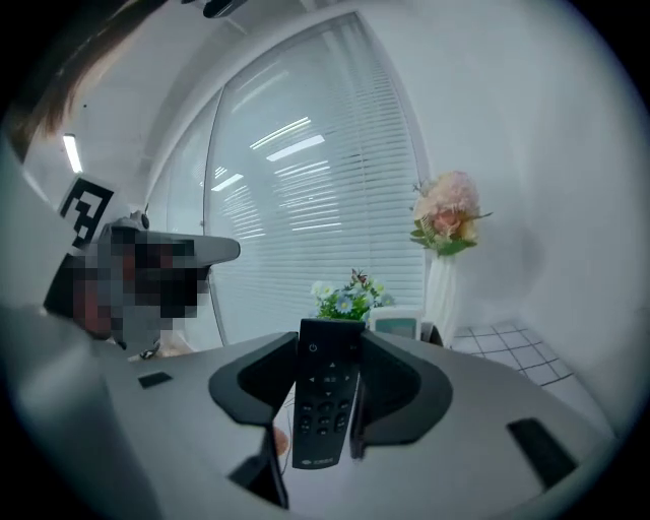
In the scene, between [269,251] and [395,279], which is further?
[269,251]

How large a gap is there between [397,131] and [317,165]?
27.9 cm

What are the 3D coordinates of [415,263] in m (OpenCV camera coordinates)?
(0.246, 0.016, 0.395)

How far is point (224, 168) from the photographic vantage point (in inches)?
26.67

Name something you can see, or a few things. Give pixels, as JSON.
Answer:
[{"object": "black remote control", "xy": [323, 406]}]

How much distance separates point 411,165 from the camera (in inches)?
14.32

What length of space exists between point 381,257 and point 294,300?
358mm

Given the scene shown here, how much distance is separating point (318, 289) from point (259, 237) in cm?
42.4

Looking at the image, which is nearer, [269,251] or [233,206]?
[269,251]

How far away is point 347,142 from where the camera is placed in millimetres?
428

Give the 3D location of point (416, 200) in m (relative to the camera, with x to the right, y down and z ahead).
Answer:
(0.246, -0.158, 0.376)

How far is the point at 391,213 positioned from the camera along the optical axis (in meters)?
0.408

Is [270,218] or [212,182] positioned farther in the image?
[212,182]

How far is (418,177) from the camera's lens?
34.3 cm

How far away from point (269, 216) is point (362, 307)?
48.9 centimetres

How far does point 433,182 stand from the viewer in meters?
0.254

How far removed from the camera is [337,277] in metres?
0.493

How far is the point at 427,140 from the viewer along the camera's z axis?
30.4 centimetres
